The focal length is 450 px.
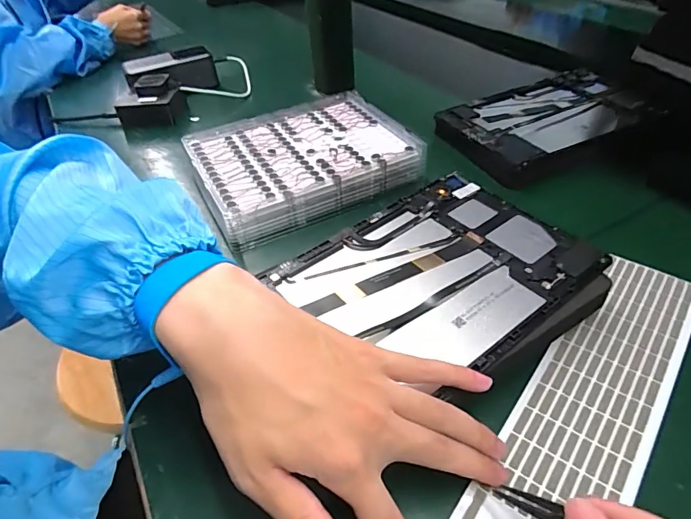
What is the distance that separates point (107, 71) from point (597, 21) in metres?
0.992

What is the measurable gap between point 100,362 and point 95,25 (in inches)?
24.41

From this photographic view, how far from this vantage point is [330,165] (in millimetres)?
457

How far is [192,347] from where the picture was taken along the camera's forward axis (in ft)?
0.654

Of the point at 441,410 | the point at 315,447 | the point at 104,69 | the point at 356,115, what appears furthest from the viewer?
the point at 104,69

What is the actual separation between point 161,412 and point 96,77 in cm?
79.7

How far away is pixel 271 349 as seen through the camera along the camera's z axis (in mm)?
203

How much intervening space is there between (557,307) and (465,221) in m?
0.099

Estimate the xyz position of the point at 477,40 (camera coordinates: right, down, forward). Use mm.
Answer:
(250, -414, 882)

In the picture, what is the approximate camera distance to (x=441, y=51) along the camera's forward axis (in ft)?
2.796

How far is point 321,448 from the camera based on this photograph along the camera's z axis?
0.195 meters

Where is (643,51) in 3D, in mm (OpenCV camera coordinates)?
(366, -254, 574)

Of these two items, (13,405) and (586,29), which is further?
(13,405)

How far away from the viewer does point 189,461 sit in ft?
0.884

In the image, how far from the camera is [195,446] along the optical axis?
0.903 ft

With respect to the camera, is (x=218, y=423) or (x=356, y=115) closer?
(x=218, y=423)

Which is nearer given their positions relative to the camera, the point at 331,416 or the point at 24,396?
the point at 331,416

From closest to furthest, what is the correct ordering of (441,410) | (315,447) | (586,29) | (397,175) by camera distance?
(315,447), (441,410), (397,175), (586,29)

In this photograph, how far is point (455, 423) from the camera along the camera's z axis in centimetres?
23.4

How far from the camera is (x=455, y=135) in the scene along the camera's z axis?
0.539 meters

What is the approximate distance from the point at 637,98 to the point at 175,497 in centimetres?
64.3

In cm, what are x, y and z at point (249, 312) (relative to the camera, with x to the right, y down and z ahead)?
(-4.4, 2.5, 20.8)

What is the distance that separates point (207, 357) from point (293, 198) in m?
0.245
